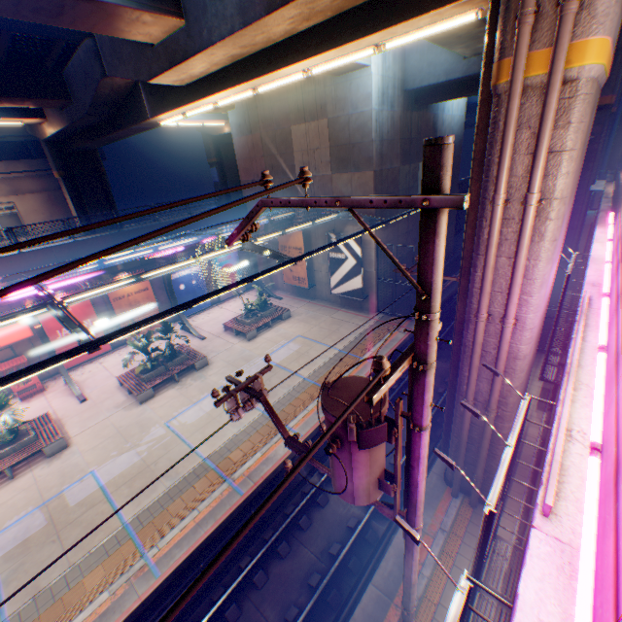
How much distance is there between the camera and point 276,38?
8.52 meters

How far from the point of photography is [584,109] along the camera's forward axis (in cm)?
516

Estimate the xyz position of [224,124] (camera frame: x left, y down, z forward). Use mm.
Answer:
(7999, -17308, 28922)

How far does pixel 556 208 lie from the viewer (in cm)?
580

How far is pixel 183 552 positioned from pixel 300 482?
4.60 m

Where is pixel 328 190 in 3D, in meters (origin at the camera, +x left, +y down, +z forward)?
(-1.16, -7.77, 20.14)

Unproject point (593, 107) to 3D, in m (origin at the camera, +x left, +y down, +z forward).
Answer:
(-5.51, -3.98, 6.07)

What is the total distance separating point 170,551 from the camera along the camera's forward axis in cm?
923

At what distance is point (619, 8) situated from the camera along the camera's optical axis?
4.98 meters

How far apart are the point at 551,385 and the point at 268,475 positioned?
12.7 m

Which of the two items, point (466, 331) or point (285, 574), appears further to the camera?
point (285, 574)

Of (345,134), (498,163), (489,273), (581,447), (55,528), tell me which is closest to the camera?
(581,447)

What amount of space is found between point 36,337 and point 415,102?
26.3m

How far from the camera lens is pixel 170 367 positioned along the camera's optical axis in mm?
16922

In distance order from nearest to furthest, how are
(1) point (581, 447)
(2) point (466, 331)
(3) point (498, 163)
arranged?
1. (1) point (581, 447)
2. (3) point (498, 163)
3. (2) point (466, 331)

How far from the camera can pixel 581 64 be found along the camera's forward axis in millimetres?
4793

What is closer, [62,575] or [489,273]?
[489,273]

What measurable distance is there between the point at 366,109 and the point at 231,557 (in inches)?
811

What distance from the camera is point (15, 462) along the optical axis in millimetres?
12062

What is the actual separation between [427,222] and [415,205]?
0.59 feet

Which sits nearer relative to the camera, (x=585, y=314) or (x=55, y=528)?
(x=585, y=314)

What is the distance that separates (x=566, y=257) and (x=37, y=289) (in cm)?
2388

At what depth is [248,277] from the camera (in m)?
10.5
